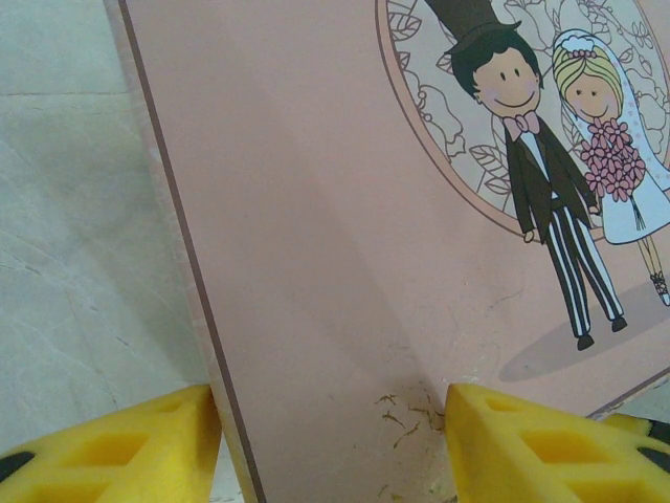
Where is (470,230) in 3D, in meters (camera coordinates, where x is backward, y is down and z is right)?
(-0.116, -0.006, 0.040)

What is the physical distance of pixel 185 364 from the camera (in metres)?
0.162

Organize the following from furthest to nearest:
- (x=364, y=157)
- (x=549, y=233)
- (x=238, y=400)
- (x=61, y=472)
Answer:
(x=549, y=233), (x=364, y=157), (x=238, y=400), (x=61, y=472)

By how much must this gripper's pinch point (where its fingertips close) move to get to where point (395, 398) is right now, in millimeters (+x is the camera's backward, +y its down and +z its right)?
(-7, 0, 15)

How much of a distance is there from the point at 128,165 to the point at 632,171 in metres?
0.194

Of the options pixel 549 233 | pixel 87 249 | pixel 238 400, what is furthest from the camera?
pixel 87 249

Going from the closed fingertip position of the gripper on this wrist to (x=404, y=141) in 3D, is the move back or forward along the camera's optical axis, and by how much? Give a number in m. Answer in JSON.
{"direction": "forward", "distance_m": 0.019}

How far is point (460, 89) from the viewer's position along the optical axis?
12.3cm

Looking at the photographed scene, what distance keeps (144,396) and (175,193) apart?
0.103m

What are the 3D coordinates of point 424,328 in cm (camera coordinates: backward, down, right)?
(-10.6, 1.9, 2.5)

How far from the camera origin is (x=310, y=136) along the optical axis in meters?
0.101

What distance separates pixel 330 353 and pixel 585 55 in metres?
0.144

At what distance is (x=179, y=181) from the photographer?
88 millimetres

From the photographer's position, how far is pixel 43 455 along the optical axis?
0.063 m

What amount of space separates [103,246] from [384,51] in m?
0.125

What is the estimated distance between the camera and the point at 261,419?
8.6cm

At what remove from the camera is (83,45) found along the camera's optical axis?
0.553 feet

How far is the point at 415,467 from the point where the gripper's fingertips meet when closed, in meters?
0.026

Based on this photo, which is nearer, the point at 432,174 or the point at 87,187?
the point at 432,174

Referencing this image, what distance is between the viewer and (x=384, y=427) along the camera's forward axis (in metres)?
0.097

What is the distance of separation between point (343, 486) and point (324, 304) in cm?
4.0

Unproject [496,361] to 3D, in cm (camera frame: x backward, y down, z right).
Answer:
(-11.3, 3.0, 4.6)

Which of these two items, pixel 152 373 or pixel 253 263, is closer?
pixel 253 263

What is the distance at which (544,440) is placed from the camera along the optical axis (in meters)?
0.071

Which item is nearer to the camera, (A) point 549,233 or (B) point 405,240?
(B) point 405,240

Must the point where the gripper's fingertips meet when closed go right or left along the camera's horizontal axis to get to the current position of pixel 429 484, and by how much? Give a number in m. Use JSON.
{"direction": "right", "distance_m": 0.024}

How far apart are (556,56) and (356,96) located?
8.5 centimetres
